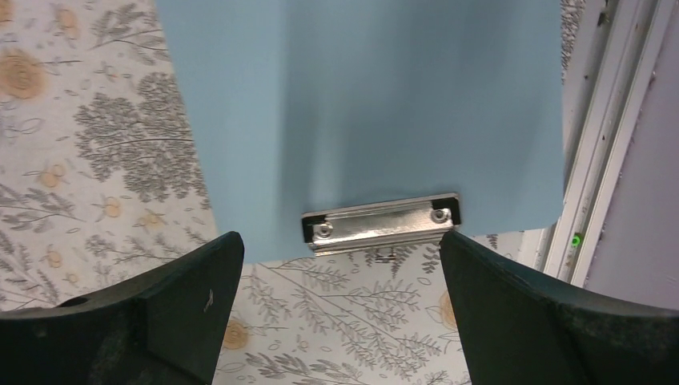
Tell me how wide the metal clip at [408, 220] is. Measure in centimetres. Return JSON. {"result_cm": 2.8}
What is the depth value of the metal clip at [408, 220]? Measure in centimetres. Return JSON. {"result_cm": 21.7}
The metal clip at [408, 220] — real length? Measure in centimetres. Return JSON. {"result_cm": 9.7}
